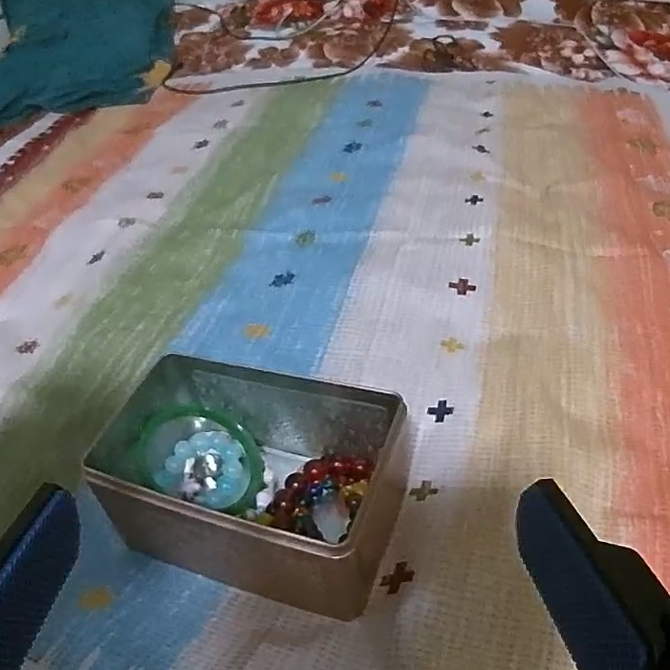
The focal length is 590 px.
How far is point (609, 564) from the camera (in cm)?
8.3
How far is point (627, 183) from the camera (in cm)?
49.9
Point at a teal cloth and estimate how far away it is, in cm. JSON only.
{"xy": [88, 20], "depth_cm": 92.8}
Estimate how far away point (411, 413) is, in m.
0.35
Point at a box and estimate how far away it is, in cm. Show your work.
Position in the image: (300, 418)
Edges: (212, 577), (279, 374)
Apparent size = √((279 - 212)² + (577 - 374)²) = 214 px
Real size ≈ 11.1 cm
Depth = focal length × real size / apparent size = 590 × 11.1 / 214 = 30.6 cm
